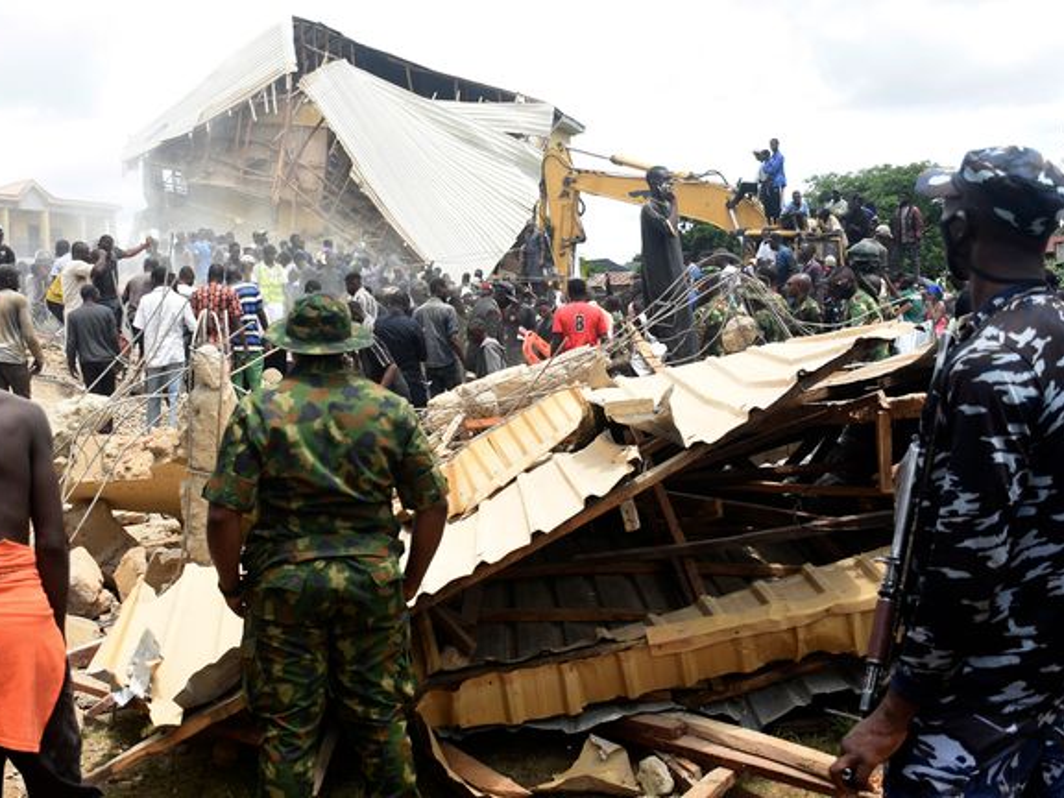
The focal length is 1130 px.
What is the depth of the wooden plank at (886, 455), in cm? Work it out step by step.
Edges: (883, 409), (886, 492)
True size ~ 31.9 cm
Apparent size = sqrt((886 - 883)**2 + (492 - 409)**2) = 83 px
Distance from the camera = focal length * true size / apparent size = 1130 * 31.9 / 83 = 434.3 cm
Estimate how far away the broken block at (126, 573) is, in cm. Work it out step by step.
Edges: (146, 551), (114, 588)
True size ~ 26.8 cm
Apparent size = sqrt((146 - 114)**2 + (588 - 551)**2) = 49 px
Distance from the camera = focal length * true size / apparent size = 1130 * 26.8 / 49 = 618.0 cm
